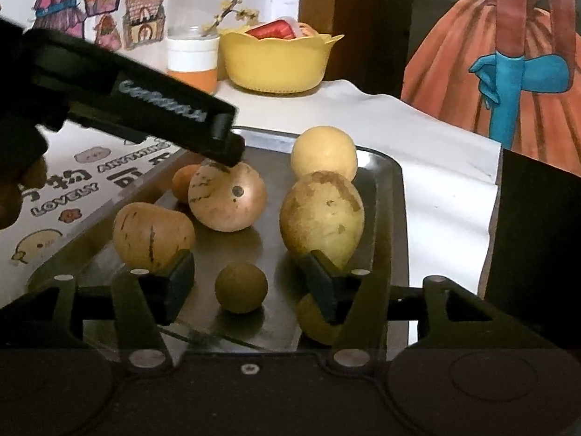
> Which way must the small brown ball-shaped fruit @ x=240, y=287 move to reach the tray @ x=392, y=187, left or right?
Right.
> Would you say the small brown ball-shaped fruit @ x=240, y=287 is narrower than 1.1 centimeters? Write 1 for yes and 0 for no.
0
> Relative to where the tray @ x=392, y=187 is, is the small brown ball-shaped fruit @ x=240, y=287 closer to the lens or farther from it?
Closer.
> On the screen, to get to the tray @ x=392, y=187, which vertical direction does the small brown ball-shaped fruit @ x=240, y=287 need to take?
Up.
